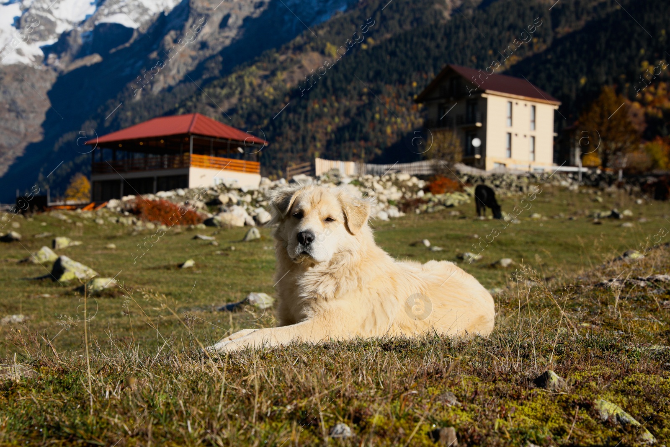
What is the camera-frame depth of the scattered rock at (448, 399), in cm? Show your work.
Opposite edges: (438, 398), (460, 404)
Physical size parallel to the image plane ~ 13.4 cm
Size in the image = sqrt((460 - 438)**2 + (404 - 398)**2) = 23 px
Focal length ~ 510 px
Depth = focal length * physical size / size in the image = 510 * 13.4 / 23 = 297.1 cm
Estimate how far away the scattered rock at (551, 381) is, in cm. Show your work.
Opposite edges: (533, 381), (564, 381)
Physical size parallel to the image plane ~ 19.8 cm
Size in the image = 564 - 533 = 31 px
Depth = focal length * physical size / size in the image = 510 * 19.8 / 31 = 325.7 cm
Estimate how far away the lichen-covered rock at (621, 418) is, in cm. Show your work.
Opposite edges: (594, 408), (655, 438)
Physical size parallel to the image plane ~ 37.7 cm
Size in the image = sqrt((655 - 594)**2 + (438 - 408)**2) = 68 px
Depth = focal length * physical size / size in the image = 510 * 37.7 / 68 = 282.8 cm
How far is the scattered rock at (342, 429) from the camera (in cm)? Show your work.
Opposite edges: (329, 433), (352, 433)
Physical size parallel to the image plane ~ 11.2 cm
Size in the image = 352 - 329 = 23 px
Depth = focal length * physical size / size in the image = 510 * 11.2 / 23 = 248.3 cm
